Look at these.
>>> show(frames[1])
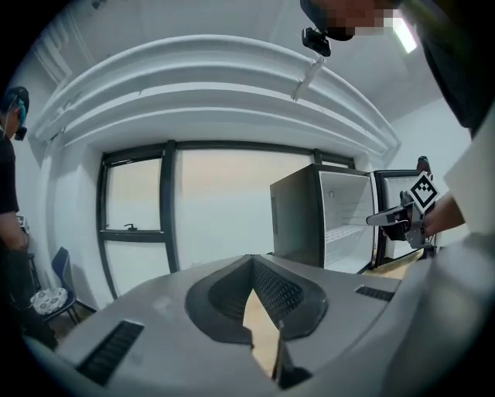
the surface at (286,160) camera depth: 50.1 inches
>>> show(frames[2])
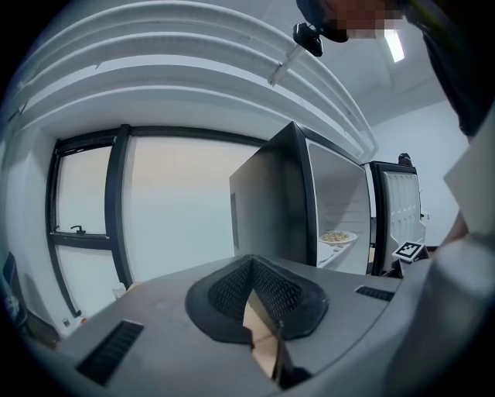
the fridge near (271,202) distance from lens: 8.3 inches
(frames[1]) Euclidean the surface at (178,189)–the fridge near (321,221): 44.3 inches
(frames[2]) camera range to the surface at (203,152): 35.5 inches
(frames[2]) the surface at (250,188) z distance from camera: 11.3 inches
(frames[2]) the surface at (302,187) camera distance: 5.8 inches
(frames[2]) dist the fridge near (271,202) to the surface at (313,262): 4.8 inches
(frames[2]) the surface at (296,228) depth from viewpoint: 6.2 inches
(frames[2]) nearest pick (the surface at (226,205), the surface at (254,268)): The surface at (254,268)
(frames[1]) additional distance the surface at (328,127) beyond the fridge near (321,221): 32.4 inches
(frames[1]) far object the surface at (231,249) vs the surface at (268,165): The surface at (268,165)
